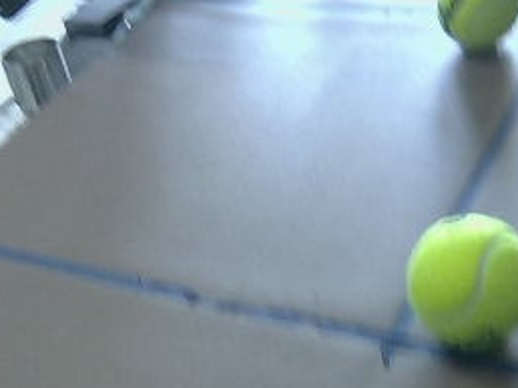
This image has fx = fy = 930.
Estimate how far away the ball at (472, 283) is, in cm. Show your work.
Real size ≈ 7.3 cm
Opposite edges: (472, 214), (472, 350)
Apparent size = 350 - 214 = 136 px
Distance from the camera = focal length · real size / apparent size = 930 · 7.3 / 136 = 49.9 cm
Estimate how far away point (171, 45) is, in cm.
89.8
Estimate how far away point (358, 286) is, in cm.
57.8
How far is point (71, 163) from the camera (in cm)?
76.0
